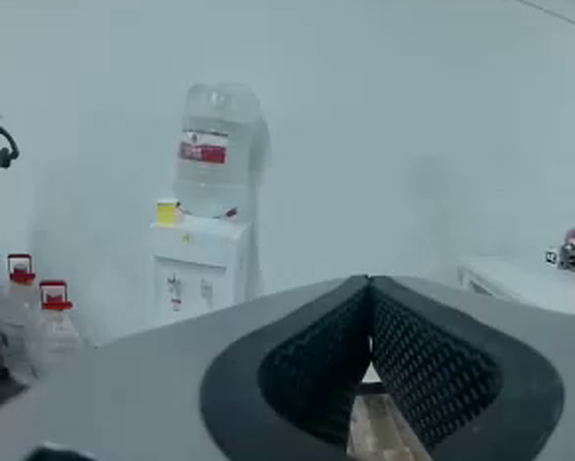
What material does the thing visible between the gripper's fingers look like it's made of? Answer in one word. Wood
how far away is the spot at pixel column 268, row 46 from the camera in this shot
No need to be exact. 111 cm.
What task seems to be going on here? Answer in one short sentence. The gripper seems to be handling a light-brown, wood-like piece, though the exact task isn't clear.
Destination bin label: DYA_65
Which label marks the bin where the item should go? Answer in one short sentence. The item should go in the bin labelled DYA_65.
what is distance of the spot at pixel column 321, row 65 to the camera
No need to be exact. 111 cm.
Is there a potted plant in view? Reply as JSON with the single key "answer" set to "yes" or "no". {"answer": "no"}
